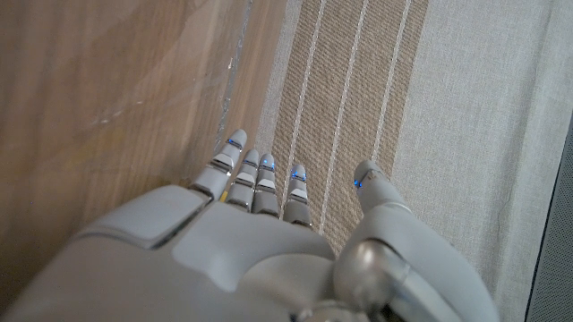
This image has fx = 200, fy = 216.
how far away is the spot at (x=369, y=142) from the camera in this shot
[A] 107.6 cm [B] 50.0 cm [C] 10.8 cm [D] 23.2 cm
[B]
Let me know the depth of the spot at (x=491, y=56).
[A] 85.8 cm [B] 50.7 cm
[B]
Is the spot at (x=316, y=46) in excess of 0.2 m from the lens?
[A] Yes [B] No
[A]
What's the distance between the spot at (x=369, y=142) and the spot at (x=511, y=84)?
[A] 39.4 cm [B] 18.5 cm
[A]
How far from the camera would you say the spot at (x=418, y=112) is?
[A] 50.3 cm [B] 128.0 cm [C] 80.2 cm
[A]
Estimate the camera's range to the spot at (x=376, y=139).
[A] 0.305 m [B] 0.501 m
[B]
